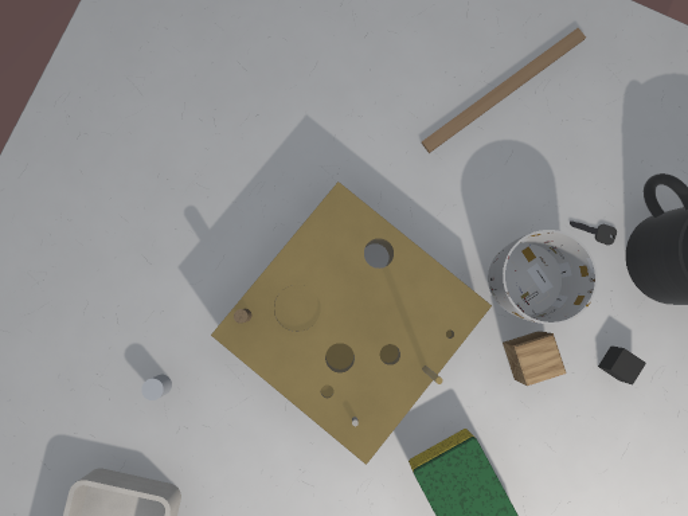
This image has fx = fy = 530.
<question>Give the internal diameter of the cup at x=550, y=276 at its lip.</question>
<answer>approximately 7.7 cm</answer>
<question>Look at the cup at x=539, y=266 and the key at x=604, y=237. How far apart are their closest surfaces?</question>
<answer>approximately 3.2 cm</answer>
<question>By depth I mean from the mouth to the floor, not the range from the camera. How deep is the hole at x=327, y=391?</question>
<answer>approximately 0.5 cm</answer>
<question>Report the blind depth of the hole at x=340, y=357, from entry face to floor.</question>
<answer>approximately 2.2 cm</answer>
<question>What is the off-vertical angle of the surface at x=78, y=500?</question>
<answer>approximately 2°</answer>
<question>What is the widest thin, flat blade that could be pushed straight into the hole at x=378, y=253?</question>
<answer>approximately 2.6 cm</answer>
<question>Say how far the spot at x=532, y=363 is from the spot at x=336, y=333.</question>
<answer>approximately 17.5 cm</answer>
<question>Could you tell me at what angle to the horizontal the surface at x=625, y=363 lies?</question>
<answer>approximately 1°</answer>
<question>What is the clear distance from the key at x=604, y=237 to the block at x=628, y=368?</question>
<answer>approximately 9.6 cm</answer>
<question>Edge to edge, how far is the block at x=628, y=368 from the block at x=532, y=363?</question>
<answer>approximately 4.5 cm</answer>
